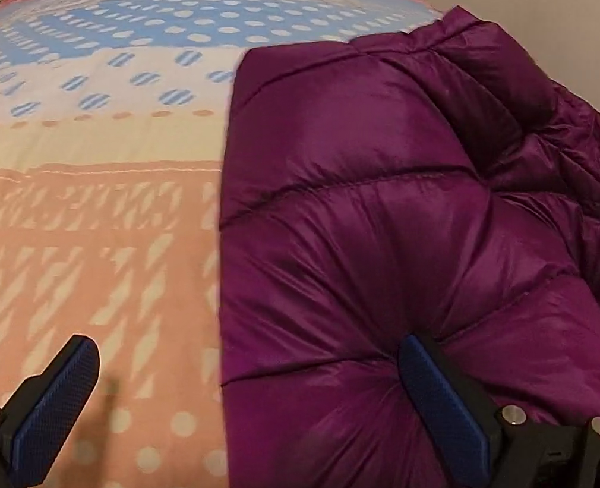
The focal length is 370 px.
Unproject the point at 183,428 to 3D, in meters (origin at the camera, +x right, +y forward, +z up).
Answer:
(-0.038, 0.112, -0.065)

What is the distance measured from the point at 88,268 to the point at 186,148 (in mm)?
98

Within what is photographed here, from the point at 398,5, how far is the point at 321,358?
3.008 ft

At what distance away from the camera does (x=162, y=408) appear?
11.5cm

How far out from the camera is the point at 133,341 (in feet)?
0.425

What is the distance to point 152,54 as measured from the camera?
30.9cm

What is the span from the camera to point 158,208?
0.583 feet

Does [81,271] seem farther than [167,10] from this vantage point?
No

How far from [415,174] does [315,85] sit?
0.051 m

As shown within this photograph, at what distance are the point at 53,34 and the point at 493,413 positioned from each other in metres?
0.597

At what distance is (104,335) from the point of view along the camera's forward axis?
128 mm

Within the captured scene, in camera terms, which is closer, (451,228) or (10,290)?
(451,228)

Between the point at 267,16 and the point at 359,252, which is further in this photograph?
the point at 267,16

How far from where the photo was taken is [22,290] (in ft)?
0.427

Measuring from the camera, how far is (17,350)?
113 mm

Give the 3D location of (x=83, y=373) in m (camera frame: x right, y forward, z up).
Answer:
(-0.060, 0.086, -0.038)

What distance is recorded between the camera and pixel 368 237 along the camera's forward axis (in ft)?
0.357

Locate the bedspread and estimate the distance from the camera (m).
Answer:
(6, 249), 0.140 m
